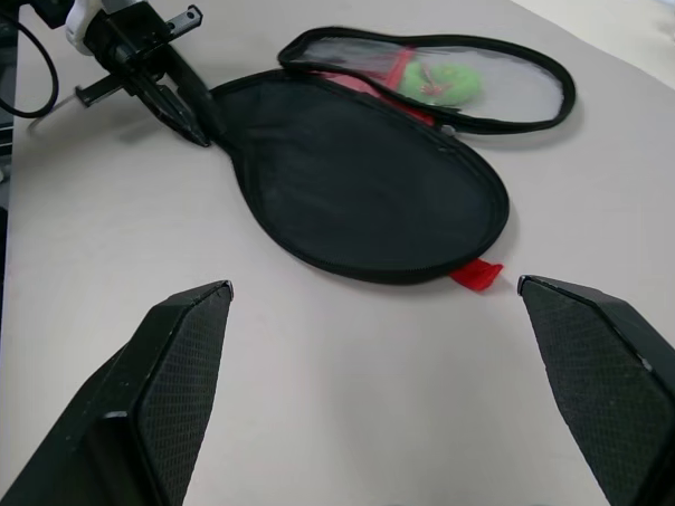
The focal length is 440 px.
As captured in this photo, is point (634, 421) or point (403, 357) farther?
point (403, 357)

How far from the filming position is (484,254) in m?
0.275

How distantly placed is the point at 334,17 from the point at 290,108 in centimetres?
17.9

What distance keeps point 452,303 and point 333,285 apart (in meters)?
0.068

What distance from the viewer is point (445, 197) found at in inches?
11.91

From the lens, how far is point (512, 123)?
342mm

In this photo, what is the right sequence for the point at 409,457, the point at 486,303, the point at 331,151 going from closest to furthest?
the point at 409,457
the point at 486,303
the point at 331,151

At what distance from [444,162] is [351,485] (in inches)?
8.96

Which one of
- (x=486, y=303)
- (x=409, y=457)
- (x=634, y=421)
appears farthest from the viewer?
(x=486, y=303)

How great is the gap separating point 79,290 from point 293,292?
12.3cm

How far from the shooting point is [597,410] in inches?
2.96

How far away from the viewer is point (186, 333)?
0.245ft

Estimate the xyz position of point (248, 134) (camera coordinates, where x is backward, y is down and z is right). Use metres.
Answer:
(-0.335, -0.090, -0.068)

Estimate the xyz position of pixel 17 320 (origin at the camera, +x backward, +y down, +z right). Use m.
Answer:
(-0.234, 0.037, -0.175)

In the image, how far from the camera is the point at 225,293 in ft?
0.324

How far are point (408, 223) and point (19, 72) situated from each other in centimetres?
36.6

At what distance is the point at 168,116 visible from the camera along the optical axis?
326mm

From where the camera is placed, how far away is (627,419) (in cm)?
6.8

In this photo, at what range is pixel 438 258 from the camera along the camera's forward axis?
0.266 m

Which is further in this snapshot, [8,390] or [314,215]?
[314,215]

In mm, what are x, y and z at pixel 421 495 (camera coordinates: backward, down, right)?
(-185, 102, 36)

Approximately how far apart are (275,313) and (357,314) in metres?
0.045

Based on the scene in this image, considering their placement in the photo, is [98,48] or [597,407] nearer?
[597,407]
